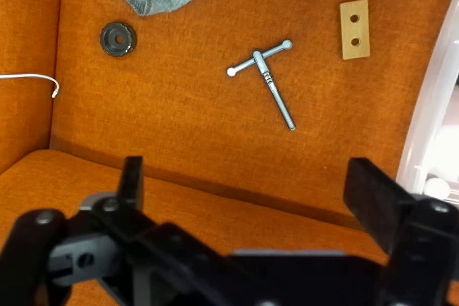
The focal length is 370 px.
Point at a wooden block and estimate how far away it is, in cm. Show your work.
Location: (355, 29)
Endpoints: (353, 1), (356, 58)
Apparent size = √((356 - 353)² + (58 - 1)²) = 57 px
True size ≈ 8.8 cm
Depth = focal length × true size / apparent size = 370 × 8.8 / 57 = 57.1 cm
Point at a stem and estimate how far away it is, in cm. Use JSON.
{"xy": [279, 101], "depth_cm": 64.5}
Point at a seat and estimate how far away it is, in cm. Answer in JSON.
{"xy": [177, 113], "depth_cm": 69.1}
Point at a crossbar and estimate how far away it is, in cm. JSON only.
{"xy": [246, 65], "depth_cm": 64.2}
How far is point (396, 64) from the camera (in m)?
0.595
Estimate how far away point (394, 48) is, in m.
0.591
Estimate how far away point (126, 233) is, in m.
0.101
